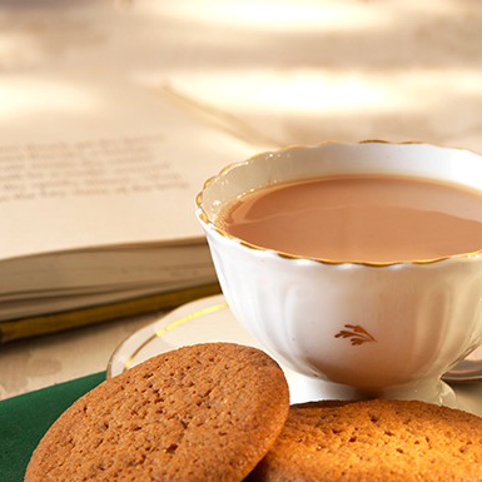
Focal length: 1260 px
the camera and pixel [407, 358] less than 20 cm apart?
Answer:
No.
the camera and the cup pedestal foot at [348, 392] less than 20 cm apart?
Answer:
No.
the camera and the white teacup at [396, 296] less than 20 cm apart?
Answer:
No.
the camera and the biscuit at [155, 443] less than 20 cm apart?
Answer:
No.
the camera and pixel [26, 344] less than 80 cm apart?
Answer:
Yes.
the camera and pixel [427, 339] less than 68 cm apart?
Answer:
Yes.
